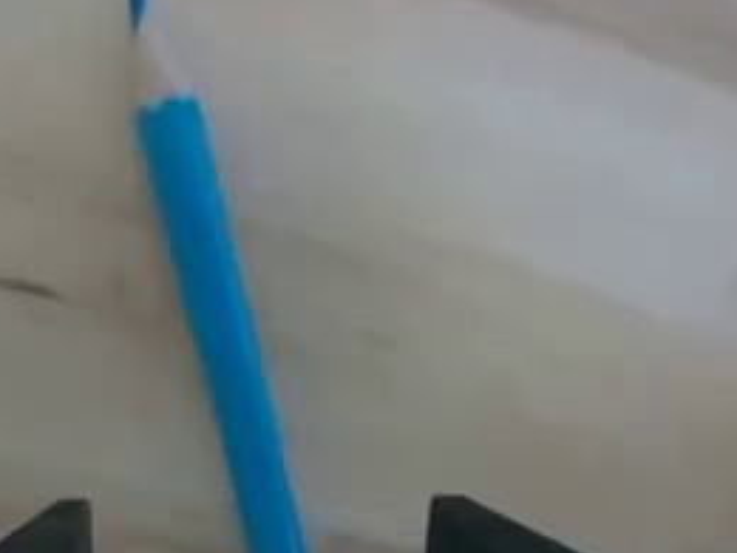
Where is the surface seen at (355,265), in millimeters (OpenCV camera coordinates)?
(-2, -1, 125)

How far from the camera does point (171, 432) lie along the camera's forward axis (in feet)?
0.401

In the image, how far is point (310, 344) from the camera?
4.96 inches

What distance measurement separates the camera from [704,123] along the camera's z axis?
13.7 cm

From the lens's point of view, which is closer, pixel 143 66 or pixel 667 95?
pixel 143 66

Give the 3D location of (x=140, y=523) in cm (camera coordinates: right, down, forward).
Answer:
(-3.2, 3.5, 12.4)

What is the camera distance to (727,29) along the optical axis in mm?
135

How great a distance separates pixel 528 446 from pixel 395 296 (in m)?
0.033

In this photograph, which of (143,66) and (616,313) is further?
(616,313)

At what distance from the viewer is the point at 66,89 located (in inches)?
4.22

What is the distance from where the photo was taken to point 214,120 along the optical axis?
11.4 cm

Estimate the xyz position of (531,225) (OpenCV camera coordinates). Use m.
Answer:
(0.021, -0.007, 0.133)

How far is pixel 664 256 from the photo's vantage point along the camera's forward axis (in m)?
0.141

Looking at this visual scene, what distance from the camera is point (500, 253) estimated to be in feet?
0.433

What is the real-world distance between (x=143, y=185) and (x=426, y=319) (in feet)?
0.142

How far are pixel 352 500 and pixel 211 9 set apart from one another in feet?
0.230

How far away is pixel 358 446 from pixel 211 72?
5.6cm

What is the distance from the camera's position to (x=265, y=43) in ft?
0.375

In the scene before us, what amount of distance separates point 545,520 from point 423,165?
5.9 centimetres

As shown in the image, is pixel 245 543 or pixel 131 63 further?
pixel 245 543

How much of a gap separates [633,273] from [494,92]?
3.4cm
